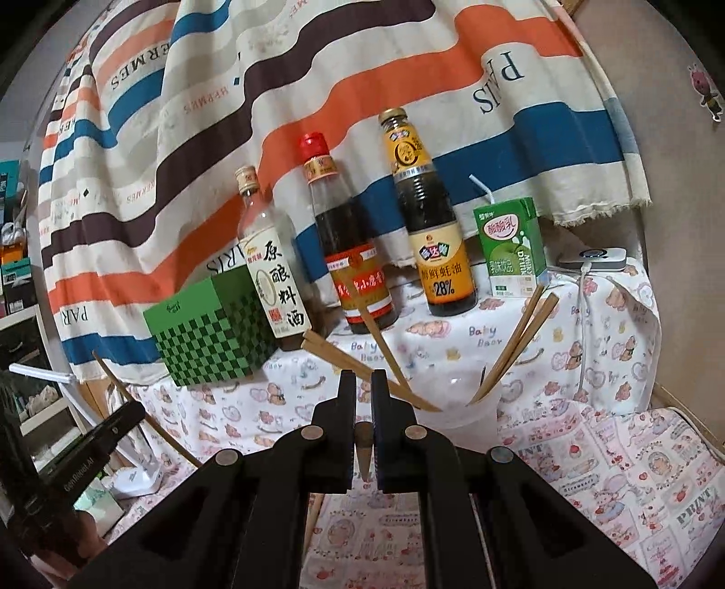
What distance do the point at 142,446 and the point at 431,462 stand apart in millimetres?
725

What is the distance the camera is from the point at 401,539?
7.27 inches

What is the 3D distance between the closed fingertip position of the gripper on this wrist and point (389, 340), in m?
0.178

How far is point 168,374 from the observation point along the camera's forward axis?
43.6 cm

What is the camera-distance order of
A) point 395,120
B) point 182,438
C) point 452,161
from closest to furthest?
point 395,120 < point 452,161 < point 182,438

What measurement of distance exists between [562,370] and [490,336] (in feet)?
0.388

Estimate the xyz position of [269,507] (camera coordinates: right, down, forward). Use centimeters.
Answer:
(-2.2, 4.7, 4.9)

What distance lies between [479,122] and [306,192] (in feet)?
0.785

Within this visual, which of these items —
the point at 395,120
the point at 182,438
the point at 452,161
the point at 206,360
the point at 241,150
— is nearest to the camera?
the point at 395,120

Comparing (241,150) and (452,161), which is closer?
(452,161)

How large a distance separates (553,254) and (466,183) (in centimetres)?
16.3

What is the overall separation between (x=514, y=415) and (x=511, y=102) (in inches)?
14.09

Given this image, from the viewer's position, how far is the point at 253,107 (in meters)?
0.298

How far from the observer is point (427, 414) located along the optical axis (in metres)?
0.222

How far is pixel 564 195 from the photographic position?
7.58 inches

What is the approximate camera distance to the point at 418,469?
6.9cm

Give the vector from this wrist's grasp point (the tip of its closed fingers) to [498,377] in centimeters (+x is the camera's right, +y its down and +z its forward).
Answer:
(10.2, 1.8, 6.0)

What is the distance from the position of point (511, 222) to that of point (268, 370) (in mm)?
340

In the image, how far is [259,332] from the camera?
36.0cm

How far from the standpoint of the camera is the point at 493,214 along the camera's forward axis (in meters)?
0.267

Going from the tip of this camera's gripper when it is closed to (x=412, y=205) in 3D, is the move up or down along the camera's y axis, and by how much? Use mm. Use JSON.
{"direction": "up", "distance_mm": 142}

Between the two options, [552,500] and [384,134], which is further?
[384,134]

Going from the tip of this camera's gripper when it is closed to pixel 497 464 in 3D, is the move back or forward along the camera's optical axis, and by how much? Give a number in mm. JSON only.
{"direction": "back", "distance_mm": 67}

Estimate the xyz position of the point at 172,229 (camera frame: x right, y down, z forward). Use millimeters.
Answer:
(-299, -119, 350)

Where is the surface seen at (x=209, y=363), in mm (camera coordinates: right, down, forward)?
(-207, 78, 330)

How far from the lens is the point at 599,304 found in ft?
0.768

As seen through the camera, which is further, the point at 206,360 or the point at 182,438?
the point at 182,438
